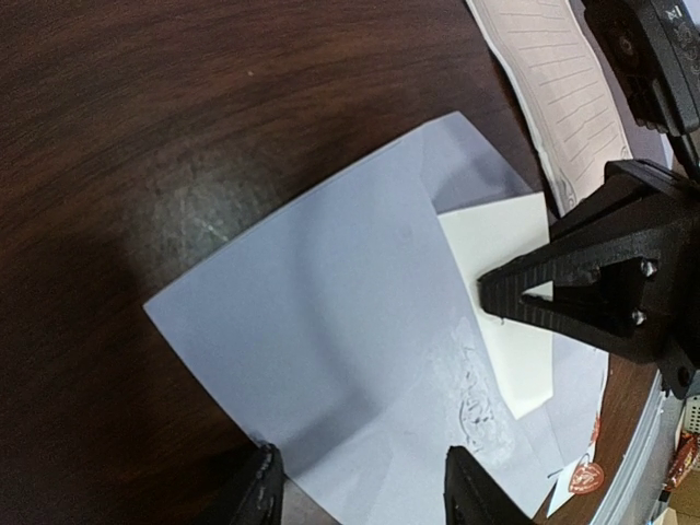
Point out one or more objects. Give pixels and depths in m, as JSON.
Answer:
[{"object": "lined sheet", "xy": [569, 98], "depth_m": 0.202}, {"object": "cream folded letter", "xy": [521, 366], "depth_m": 0.149}]

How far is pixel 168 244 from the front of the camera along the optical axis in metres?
0.082

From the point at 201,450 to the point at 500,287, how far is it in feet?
0.365

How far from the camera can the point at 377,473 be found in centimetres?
11.2

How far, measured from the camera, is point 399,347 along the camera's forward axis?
0.383 ft

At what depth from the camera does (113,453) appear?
0.235 feet

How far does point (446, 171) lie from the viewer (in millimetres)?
131

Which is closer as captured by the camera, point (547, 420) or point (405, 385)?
point (405, 385)

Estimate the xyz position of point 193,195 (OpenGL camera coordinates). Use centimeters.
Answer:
(-4.2, 2.0, -8.5)

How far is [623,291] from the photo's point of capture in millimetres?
118

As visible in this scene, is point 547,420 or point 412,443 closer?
point 412,443

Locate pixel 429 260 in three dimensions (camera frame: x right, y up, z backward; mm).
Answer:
(24, 4, -123)

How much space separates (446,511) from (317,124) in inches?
4.63

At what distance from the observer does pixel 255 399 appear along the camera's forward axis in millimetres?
93

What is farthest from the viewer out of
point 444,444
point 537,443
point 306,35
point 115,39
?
point 537,443

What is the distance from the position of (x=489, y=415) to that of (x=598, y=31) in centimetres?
15.6

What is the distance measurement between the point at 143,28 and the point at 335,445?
13.4 cm

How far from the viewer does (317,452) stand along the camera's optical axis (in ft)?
0.331
